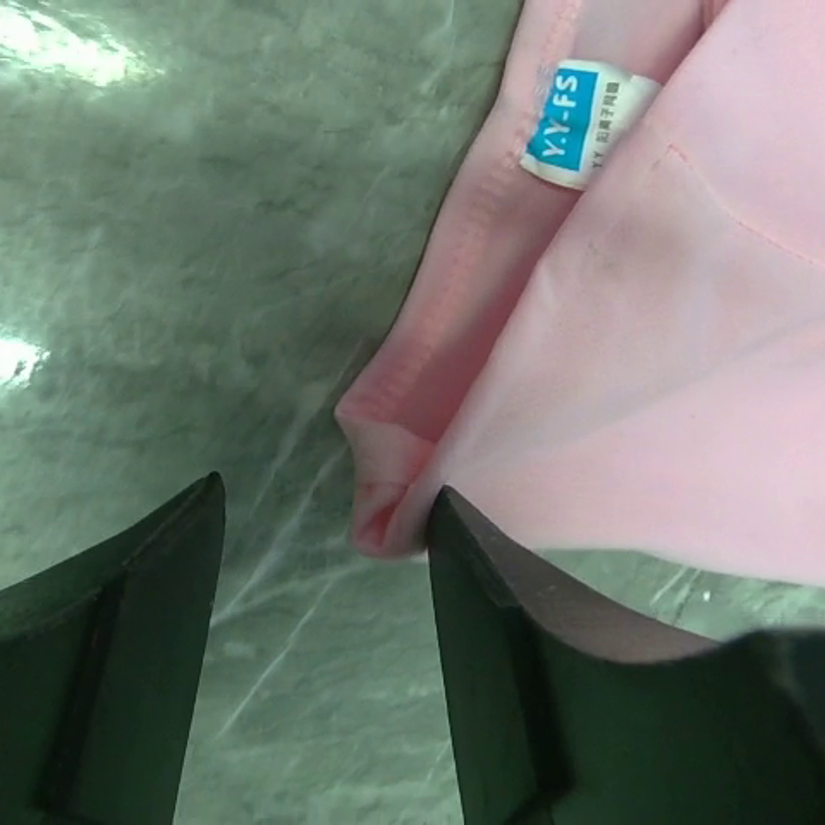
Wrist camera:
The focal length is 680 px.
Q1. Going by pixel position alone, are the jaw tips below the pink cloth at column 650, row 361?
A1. Yes.

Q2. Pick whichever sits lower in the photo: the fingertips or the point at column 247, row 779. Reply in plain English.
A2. In the photo, the point at column 247, row 779 appears lower than the fingertips.

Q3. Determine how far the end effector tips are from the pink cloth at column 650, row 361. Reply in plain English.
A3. 3.6 inches.

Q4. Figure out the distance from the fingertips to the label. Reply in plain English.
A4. My estimate: 4.1 inches.

